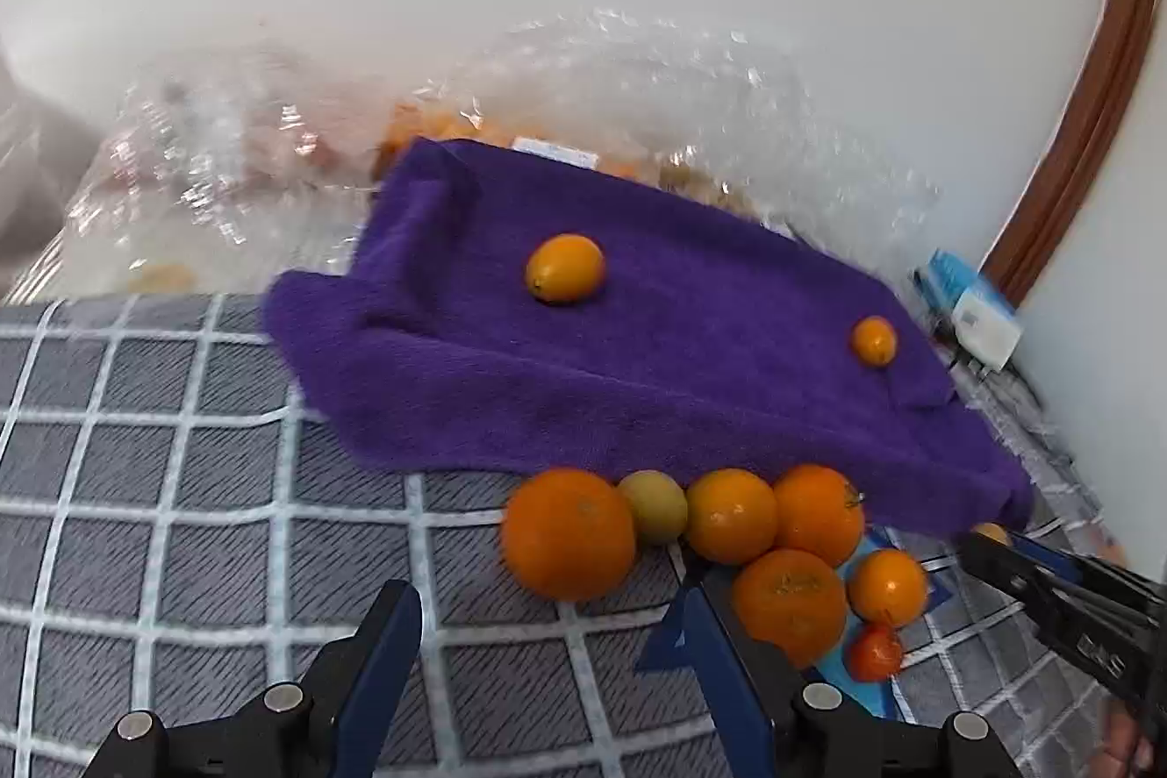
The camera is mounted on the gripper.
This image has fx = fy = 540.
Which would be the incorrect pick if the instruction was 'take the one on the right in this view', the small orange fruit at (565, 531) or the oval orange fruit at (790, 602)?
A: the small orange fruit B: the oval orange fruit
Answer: A
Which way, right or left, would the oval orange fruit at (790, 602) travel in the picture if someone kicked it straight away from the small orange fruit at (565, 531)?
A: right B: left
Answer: A
